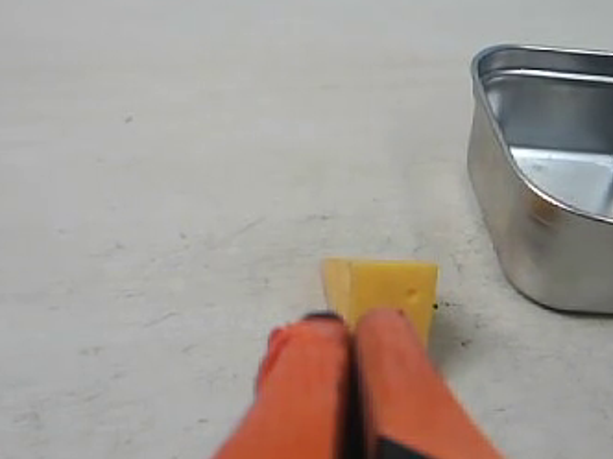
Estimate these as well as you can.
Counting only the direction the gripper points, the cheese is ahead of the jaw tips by 19.6cm.
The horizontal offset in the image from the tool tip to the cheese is 0.7cm to the right.
